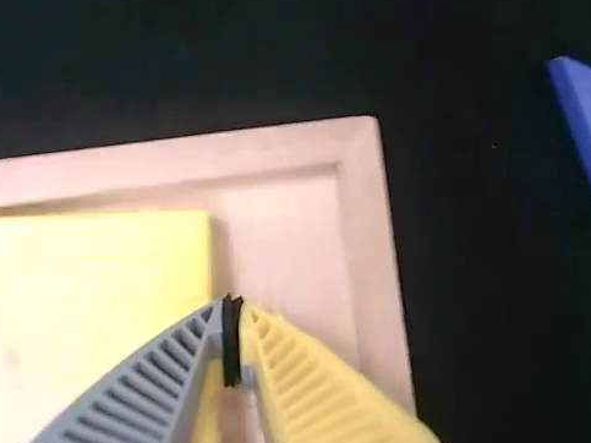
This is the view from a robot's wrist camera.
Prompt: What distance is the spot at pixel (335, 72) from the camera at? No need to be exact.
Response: 14 centimetres

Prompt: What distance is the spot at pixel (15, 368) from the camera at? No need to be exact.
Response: 13 centimetres

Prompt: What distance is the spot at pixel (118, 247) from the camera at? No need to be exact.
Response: 13 centimetres

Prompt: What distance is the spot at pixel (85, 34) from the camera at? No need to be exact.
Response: 13 centimetres

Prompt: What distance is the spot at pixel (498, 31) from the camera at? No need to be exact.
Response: 15 centimetres

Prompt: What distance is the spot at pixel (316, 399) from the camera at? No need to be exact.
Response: 10 centimetres

